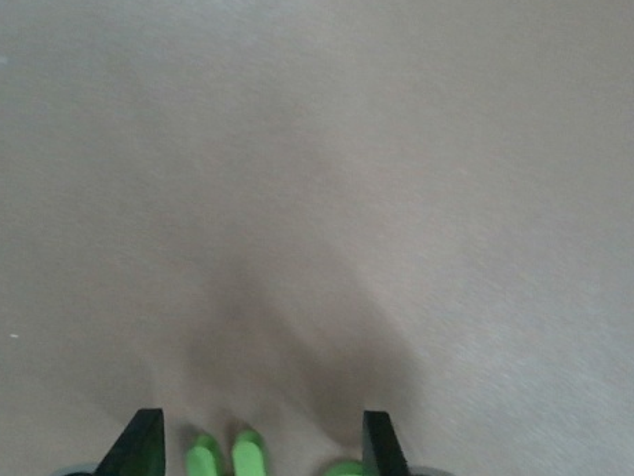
point (325, 100) camera distance (centimetres) = 15.7
point (572, 104) distance to camera (centimetres) = 15.6
point (33, 196) z-depth (centimetres) = 16.0
depth at point (190, 144) (centimetres) = 15.8
depth reading for point (233, 106) (centimetres) = 15.8
lens-to-point (177, 75) distance (centimetres) = 15.7
estimated depth of point (237, 82) (centimetres) = 15.7
dist point (572, 104) to point (237, 82) (centimetres) = 9.7
